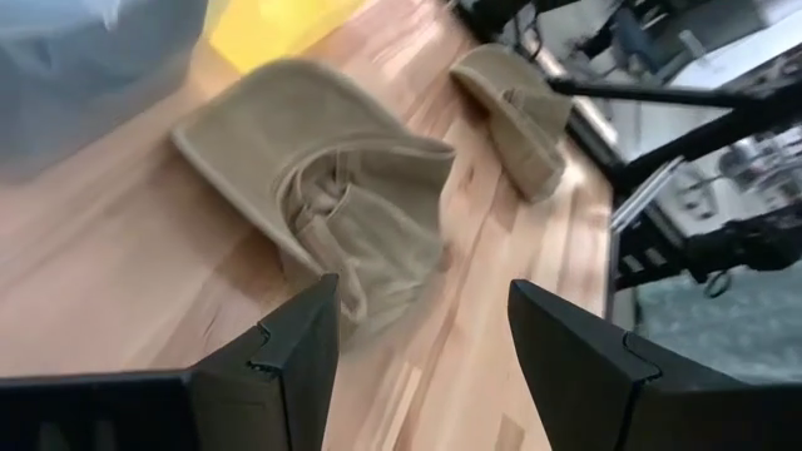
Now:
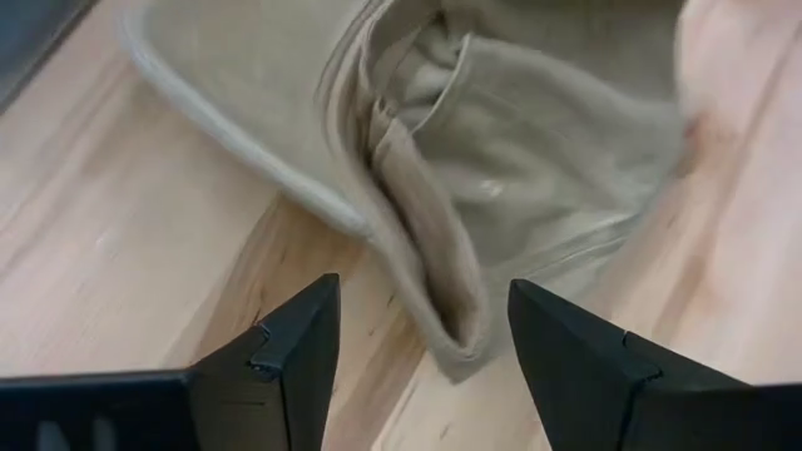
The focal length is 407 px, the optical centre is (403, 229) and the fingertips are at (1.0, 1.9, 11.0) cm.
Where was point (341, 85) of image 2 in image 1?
[281, 192]
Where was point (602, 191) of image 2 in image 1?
[407, 269]
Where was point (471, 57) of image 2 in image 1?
[351, 193]
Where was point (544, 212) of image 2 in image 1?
[380, 276]
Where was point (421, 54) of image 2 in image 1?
[320, 187]
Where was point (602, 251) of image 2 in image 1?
[408, 300]
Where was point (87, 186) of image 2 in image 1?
[106, 221]
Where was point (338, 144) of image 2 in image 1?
[283, 221]
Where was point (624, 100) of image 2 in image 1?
[417, 228]
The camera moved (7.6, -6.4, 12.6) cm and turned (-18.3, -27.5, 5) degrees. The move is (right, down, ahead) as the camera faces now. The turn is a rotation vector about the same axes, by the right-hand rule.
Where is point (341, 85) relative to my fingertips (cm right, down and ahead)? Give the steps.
Same point in image 1: (281, 192)
Lens distortion: small
Corrected for the turn = (281, 192) rotated by (18.3, 27.5, -5) degrees = (471, 56)
Disparity in x = 471 - 341 = 130 px
Pixels from centre = 471 - 403 = 68 px
Depth = (focal length · move right - pixels from centre · move ahead) / disparity = (407 · 7.6 - 68 · 12.6) / 130 = (3093.2 - 856.8) / 130 = 2236.4 / 130 = 17.2 cm
Right of the camera = (x - centre x) · depth / focal length = (341 - 403) · 17.2 / 407 = -2.6 cm
Down from the camera = (y - centre y) · depth / focal length = (85 - 229) · 17.2 / 407 = -6.1 cm
Offset = (right, down, depth) - fingertips = (-2.6, -6.1, 17.2) - (1.0, 1.9, 11.0) = (-3.6, -8.0, 6.2) cm
Between the fingers? no
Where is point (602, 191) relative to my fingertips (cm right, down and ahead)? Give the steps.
Same point in image 1: (407, 269)
Lens distortion: small
Corrected for the turn = (407, 269) rotated by (18.3, 27.5, -5) degrees = (622, 121)
Disparity in y = 121 - 191 = -70 px
Pixels from centre = 121 - 229 = -108 px
Depth = (focal length · move down - pixels from centre · move ahead) / disparity = (407 · (-6.4) - (-108) · 12.6) / (-70) = (-2604.8 - (-1360.8)) / (-70) = -1244 / (-70) = 17.8 cm
Right of the camera = (x - centre x) · depth / focal length = (602 - 403) · 17.8 / 407 = 8.7 cm
Down from the camera = (y - centre y) · depth / focal length = (191 - 229) · 17.8 / 407 = -1.7 cm
Offset = (right, down, depth) - fingertips = (8.7, -1.7, 17.8) - (1.0, 1.9, 11.0) = (7.7, -3.6, 6.8) cm
Between the fingers? no
